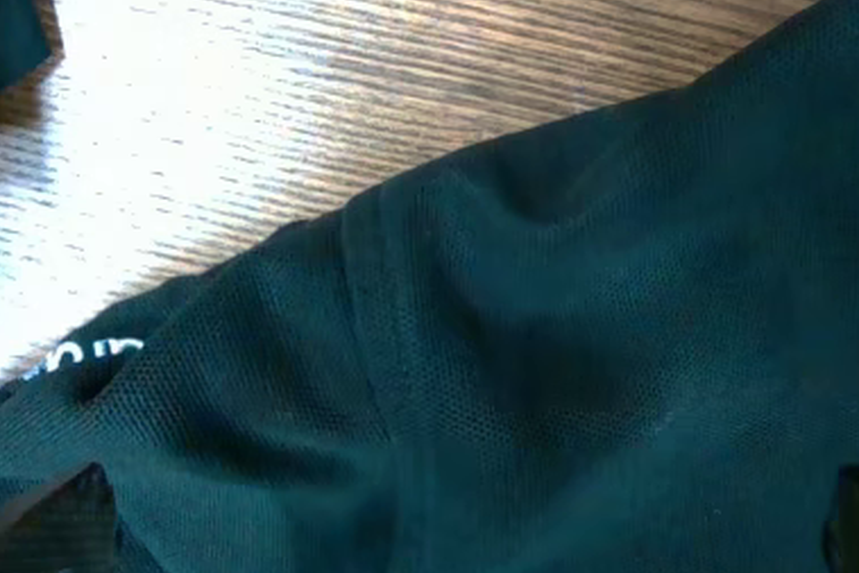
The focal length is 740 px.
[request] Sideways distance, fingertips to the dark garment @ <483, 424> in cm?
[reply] 0.2 cm right
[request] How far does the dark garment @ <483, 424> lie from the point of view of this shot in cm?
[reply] 12.2 cm
